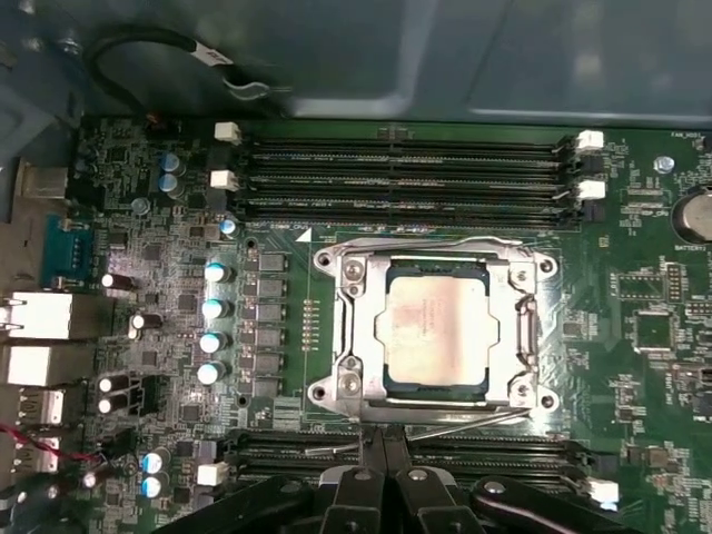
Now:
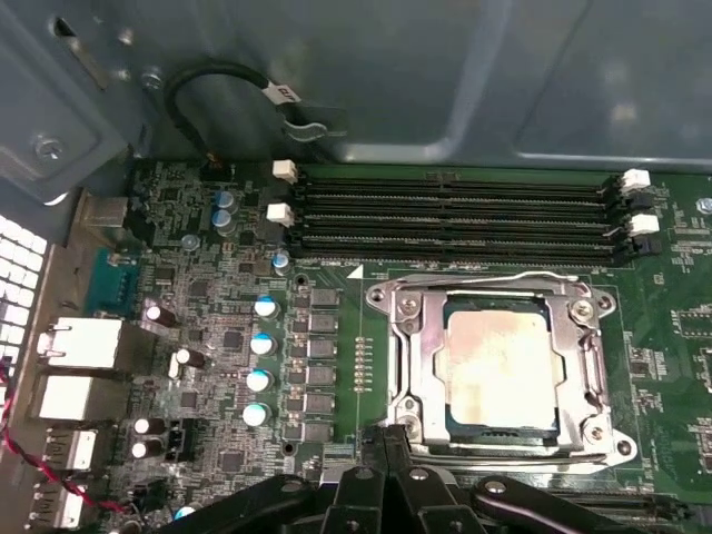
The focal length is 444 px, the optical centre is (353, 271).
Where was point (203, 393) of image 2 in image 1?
[162, 352]
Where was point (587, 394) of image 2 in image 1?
[519, 354]
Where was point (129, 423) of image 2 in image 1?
[97, 379]
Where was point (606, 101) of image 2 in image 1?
[558, 62]
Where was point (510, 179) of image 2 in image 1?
[464, 136]
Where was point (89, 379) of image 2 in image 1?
[48, 350]
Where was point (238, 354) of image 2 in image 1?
[193, 316]
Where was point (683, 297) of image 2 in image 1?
[625, 260]
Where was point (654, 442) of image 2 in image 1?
[576, 396]
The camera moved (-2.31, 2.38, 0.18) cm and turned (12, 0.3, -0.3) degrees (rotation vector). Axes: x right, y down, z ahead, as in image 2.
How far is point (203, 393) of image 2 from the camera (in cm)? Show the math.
Same point in image 1: (162, 352)
Lens distortion: small
With the camera's turn undone = (162, 352) rotated by (-12, -0.3, 0.3) degrees = (146, 453)
Disparity in y = 453 − 393 = 60 px
Pixels from centre = 453 − 271 = 182 px
Depth = (focal length × move down − pixels from centre × move ahead) / disparity = (444 × 2.38 − 182 × 0.18) / 60 = (1056.72 − 32.76) / 60 = 1023.96 / 60 = 17.1 cm
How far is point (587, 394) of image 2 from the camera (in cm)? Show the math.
Same point in image 1: (519, 354)
Lens distortion: small
With the camera's turn undone = (519, 354) rotated by (-12, -0.3, 0.3) degrees = (526, 456)
Disparity in y = 456 − 394 = 62 px
Pixels from centre = 456 − 271 = 185 px
Depth = (focal length × move down − pixels from centre × move ahead) / disparity = (444 × 2.38 − 185 × 0.18) / 62 = (1056.72 − 33.3) / 62 = 1023.42 / 62 = 16.5 cm
